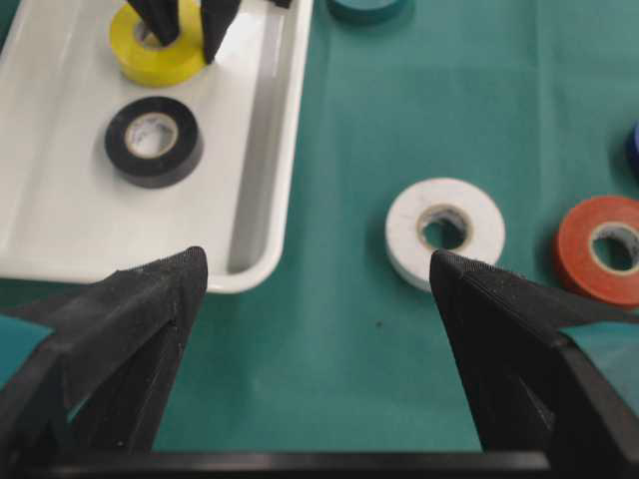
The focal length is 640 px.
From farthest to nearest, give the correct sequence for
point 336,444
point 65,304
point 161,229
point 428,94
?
point 428,94
point 161,229
point 336,444
point 65,304

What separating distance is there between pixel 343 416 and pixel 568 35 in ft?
1.13

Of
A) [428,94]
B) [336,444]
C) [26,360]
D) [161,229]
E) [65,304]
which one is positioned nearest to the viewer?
[26,360]

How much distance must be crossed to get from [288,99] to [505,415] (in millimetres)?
344

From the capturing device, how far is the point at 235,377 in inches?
16.02

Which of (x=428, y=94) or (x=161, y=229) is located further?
(x=428, y=94)

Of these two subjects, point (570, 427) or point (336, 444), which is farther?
point (336, 444)

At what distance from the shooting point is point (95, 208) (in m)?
0.46

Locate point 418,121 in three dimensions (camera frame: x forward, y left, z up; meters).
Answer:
(0.477, -0.082, 0.085)

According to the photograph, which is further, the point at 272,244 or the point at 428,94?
the point at 428,94

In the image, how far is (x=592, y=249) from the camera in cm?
41.2

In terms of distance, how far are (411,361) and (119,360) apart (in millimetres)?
317

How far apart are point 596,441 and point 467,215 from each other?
34.6cm

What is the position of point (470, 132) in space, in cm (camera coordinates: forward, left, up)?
(47.1, -11.9, 7.6)

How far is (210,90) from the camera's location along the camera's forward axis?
0.49 metres

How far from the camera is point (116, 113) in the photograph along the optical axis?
489 mm

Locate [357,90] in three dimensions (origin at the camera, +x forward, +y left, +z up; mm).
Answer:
(491, -37, 112)

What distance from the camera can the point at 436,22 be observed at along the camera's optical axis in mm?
513

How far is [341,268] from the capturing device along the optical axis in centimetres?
43.4

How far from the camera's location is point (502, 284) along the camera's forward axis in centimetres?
12.7

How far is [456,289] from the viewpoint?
5.63 inches

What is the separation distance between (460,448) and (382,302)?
0.10m

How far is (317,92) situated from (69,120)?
0.19 meters
